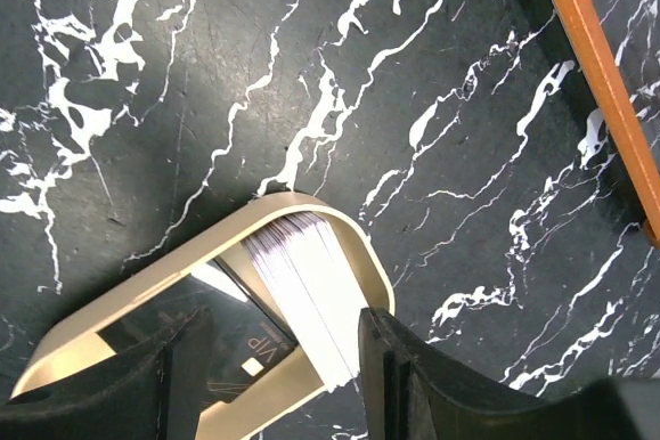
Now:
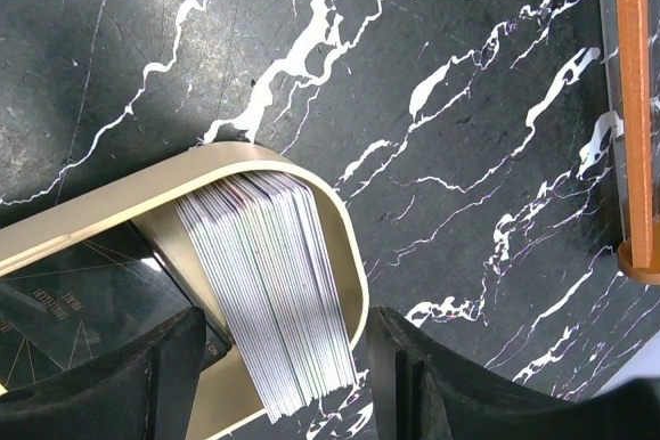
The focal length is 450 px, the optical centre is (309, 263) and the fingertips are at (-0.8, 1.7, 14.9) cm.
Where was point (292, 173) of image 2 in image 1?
[318, 211]
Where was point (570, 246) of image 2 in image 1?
[591, 228]
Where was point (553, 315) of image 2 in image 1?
[590, 293]
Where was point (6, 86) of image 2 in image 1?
[130, 183]
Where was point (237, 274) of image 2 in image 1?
[290, 289]
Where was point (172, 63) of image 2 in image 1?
[229, 147]
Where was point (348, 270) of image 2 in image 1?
[374, 276]
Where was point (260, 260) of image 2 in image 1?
[303, 277]
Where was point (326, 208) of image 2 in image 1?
[347, 232]
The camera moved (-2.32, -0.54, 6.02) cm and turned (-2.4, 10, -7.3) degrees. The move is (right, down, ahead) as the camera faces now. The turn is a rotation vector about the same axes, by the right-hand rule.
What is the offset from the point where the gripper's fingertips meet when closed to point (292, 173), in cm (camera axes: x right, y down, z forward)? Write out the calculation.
Same point in image 1: (318, 211)
Lens distortion: small
With the camera's turn undone = (318, 211) rotated by (2.4, -10, 7.3) degrees = (247, 188)
Shift in x = 247 − 292 = -45 px
Pixels from centre = 247 − 309 = -62 px
Depth = (focal length × move right − pixels from centre × move ahead) / shift = (450 × (-2.32) − (-62) × 6.02) / (-45) = (-1044 − (-373.24)) / (-45) = -670.76 / (-45) = 14.9 cm
Right of the camera = (x − centre x) × depth / focal length = (292 − 309) × 14.9 / 450 = -0.6 cm
Down from the camera = (y − centre y) × depth / focal length = (173 − 263) × 14.9 / 450 = -3.0 cm
Offset = (right, down, depth) − fingertips = (-0.6, -3.0, 14.9) − (-0.8, 1.7, 14.9) = (0.2, -4.7, 0.0) cm
Between the fingers? no
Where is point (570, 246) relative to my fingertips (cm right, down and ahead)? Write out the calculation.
Same point in image 1: (591, 228)
Lens distortion: small
With the camera's turn undone = (591, 228) rotated by (2.4, -10, 7.3) degrees = (495, 241)
Shift in x = 495 − 570 = -75 px
Pixels from centre = 495 − 309 = 186 px
Depth = (focal length × move right − pixels from centre × move ahead) / shift = (450 × (-2.32) − 186 × 6.02) / (-75) = (-1044 − 1119.72) / (-75) = -2163.72 / (-75) = 28.8 cm
Right of the camera ≈ 16.9 cm
Down from the camera ≈ -1.1 cm
Offset = (right, down, depth) − fingertips = (16.9, -1.1, 28.8) − (-0.8, 1.7, 14.9) = (17.7, -2.8, 13.9) cm
Between the fingers? no
